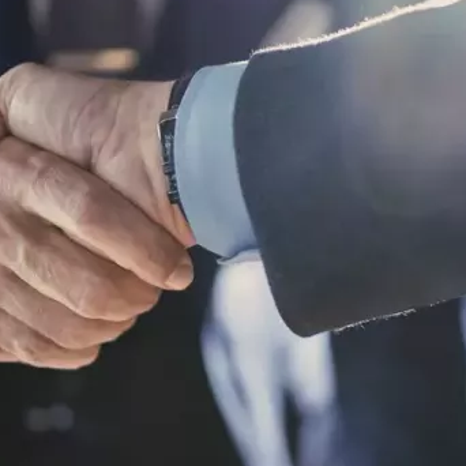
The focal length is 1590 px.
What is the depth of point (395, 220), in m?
0.605
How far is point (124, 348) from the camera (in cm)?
91.4
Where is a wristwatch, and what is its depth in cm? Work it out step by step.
Position in the image: (169, 136)
Edge pixels: (171, 203), (179, 78)
Size in the image = sqrt((179 - 171)^2 + (203 - 78)^2) = 125 px
Physical size: about 5.3 cm
Depth = focal length * physical size / size in the image = 1590 * 5.3 / 125 = 67.4 cm
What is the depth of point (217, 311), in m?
0.913
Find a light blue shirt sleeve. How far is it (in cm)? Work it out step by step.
Position in the image: (213, 164)
Edge pixels: (205, 68), (222, 260)
Size in the image = sqrt((222 - 205)^2 + (260 - 68)^2) = 193 px
Physical size: about 7.9 cm
Depth = focal length * physical size / size in the image = 1590 * 7.9 / 193 = 65.1 cm
